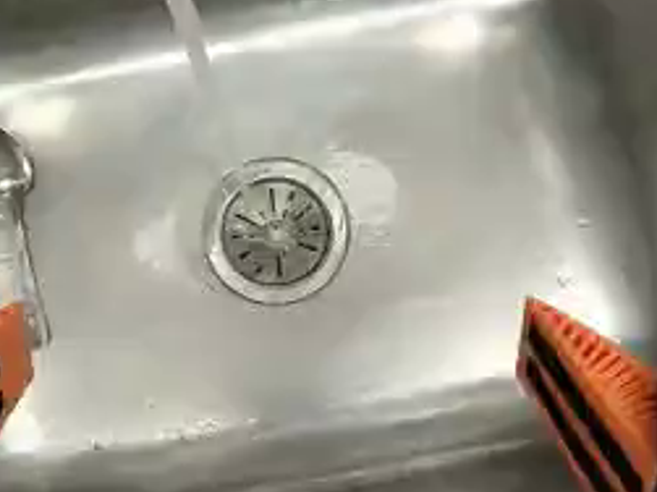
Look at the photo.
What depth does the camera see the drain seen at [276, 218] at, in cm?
Roughly 49.7 centimetres.
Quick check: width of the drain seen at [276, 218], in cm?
Maybe 10.8 centimetres.
